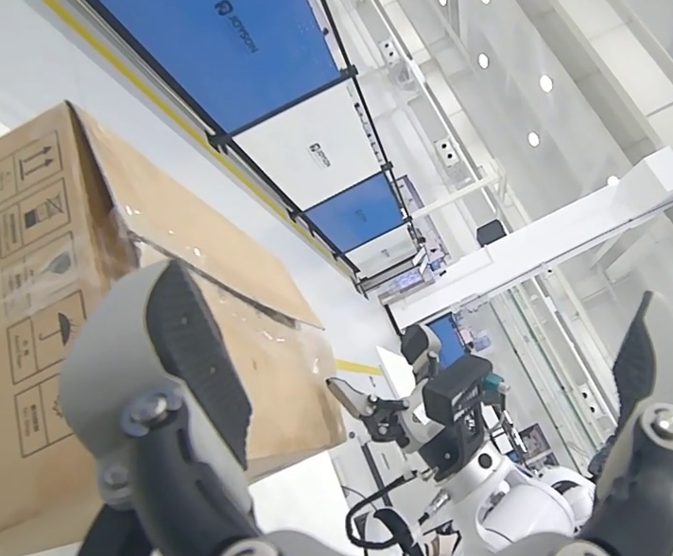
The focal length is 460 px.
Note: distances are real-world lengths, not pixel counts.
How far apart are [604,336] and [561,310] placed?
0.74 meters

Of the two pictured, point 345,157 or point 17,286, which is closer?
point 17,286

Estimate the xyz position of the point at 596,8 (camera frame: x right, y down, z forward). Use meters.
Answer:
(2.967, -3.147, 4.690)

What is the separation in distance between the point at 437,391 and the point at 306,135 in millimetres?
3516

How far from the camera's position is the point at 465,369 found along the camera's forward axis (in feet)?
1.27

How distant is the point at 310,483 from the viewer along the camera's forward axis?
754 millimetres

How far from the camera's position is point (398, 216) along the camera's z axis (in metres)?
5.43

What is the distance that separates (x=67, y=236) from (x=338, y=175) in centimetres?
413.6

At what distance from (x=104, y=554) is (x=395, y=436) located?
15.62 inches

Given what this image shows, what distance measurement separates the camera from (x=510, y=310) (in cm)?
707.5

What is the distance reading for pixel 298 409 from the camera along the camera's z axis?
0.40m

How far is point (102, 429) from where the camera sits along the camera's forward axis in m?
0.09

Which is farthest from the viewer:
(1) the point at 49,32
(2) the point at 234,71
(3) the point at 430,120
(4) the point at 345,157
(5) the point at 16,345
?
(3) the point at 430,120

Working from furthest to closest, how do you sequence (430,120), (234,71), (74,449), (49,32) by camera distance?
(430,120)
(234,71)
(49,32)
(74,449)

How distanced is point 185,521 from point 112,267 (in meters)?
0.23

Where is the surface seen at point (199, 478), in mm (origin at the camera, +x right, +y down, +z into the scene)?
(-23, 34, 80)

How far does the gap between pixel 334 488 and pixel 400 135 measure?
6.59 metres

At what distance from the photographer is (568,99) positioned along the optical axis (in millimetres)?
5433

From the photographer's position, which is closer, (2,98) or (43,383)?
(43,383)

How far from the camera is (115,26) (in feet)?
7.88

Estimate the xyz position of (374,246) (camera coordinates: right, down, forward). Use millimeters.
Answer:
(502, -408, 5829)

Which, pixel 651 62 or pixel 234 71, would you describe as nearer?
pixel 234 71

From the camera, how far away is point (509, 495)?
422 mm
